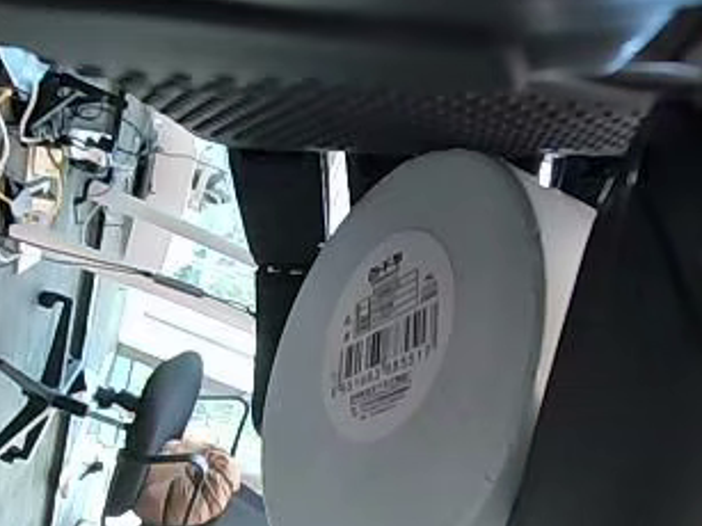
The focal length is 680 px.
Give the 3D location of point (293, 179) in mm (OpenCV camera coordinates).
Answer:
(-10, -15, 134)

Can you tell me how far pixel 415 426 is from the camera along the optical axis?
7.9cm

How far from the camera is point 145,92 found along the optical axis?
0.07 m

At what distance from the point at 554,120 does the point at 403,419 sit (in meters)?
0.04

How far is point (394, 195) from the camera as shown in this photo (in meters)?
0.10

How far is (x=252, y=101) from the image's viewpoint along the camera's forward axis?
0.288 ft

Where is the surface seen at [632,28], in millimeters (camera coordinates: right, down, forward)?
(19, -16, 47)

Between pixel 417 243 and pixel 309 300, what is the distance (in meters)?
0.03

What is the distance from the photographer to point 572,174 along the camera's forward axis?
122 mm

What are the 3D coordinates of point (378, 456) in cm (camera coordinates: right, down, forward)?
(0.3, 2.4, 8.3)

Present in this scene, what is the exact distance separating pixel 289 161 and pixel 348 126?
0.03 meters

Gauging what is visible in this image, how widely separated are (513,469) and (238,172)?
90 mm

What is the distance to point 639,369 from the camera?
48 mm

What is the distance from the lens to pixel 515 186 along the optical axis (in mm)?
82

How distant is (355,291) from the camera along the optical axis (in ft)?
0.33

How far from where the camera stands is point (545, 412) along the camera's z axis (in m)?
0.06

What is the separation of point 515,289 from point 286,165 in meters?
0.07
